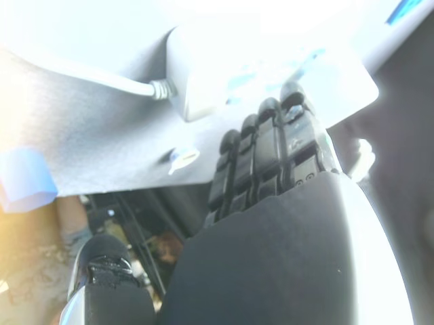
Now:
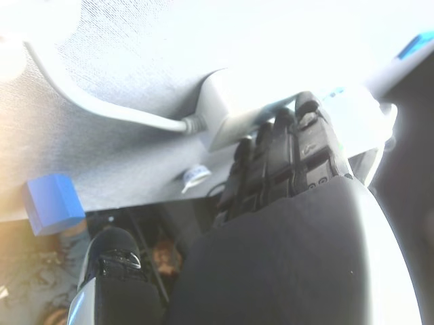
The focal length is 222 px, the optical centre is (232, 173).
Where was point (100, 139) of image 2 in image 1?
[63, 106]
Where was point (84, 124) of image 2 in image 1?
[40, 87]
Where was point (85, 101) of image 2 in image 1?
[28, 50]
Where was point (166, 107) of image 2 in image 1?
[131, 68]
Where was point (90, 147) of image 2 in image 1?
[55, 116]
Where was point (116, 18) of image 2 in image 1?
out of view
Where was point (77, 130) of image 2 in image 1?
[34, 94]
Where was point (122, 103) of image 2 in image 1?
[78, 61]
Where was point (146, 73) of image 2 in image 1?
[99, 23]
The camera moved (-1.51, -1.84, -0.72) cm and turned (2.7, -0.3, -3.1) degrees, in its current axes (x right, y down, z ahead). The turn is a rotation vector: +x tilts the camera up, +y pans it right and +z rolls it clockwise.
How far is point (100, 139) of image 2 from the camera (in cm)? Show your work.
In image 1: (63, 106)
Lens distortion: small
With the camera's turn undone = (63, 106) rotated by (-2.7, 0.3, 3.1) degrees = (71, 109)
Disparity in y = 109 − 139 = -30 px
Pixels from centre = 109 − 173 = -64 px
Depth = (focal length × move down − pixels from centre × move ahead) ÷ disparity = (222 × (-1.84) − (-64) × (-0.72)) ÷ (-30) = (-408.48 − 46.08) ÷ (-30) = -454.56 ÷ (-30) = 15.2 cm
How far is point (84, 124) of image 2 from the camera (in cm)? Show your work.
In image 1: (40, 87)
Lens distortion: small
With the camera's turn undone = (40, 87) rotated by (-2.7, 0.3, 3.1) degrees = (50, 89)
Disparity in y = 89 − 124 = -35 px
Pixels from centre = 89 − 173 = -84 px
Depth = (focal length × move down − pixels from centre × move ahead) ÷ disparity = (222 × (-1.84) − (-84) × (-0.72)) ÷ (-35) = (-408.48 − 60.48) ÷ (-35) = -468.96 ÷ (-35) = 13.4 cm
